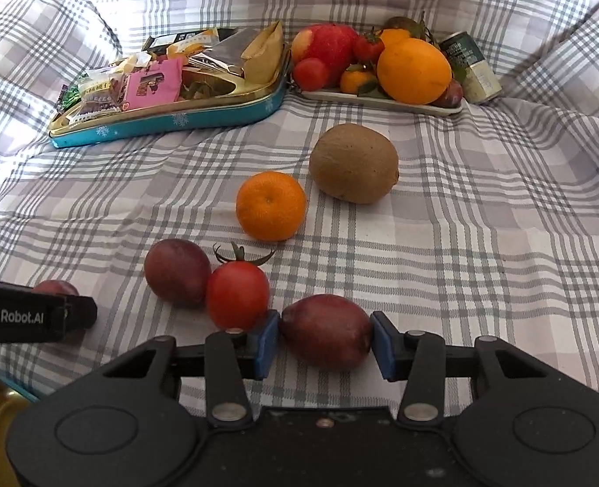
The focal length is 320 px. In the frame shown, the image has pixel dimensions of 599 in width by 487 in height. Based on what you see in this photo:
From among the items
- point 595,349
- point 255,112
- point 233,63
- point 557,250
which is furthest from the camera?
point 233,63

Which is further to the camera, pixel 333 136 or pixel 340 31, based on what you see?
pixel 340 31

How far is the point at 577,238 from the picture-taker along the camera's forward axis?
7.37 inches

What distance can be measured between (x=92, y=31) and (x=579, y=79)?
673 millimetres

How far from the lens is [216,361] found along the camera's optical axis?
7.8 centimetres

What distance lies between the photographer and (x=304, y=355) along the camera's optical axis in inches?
4.93

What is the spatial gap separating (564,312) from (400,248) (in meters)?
0.120

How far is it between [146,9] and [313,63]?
0.326 meters

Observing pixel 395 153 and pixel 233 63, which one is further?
pixel 233 63

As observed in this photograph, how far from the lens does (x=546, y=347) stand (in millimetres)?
142

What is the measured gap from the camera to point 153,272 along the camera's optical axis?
166 millimetres

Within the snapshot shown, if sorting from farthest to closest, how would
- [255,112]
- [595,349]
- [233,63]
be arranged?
1. [233,63]
2. [255,112]
3. [595,349]

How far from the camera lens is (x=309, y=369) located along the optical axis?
0.154 meters

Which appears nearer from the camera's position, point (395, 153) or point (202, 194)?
point (395, 153)

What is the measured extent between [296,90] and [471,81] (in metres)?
0.218

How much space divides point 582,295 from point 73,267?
36.2 cm

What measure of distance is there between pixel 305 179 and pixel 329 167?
3.7 centimetres

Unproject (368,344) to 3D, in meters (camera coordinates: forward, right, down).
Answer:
(0.124, 0.027, 0.040)

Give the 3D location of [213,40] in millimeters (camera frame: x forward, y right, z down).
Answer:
(369, -121, -270)

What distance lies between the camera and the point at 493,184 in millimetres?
231

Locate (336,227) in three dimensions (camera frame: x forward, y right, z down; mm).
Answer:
(210, 24, -10)

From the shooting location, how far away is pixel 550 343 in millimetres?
142

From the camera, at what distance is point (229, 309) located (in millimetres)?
149
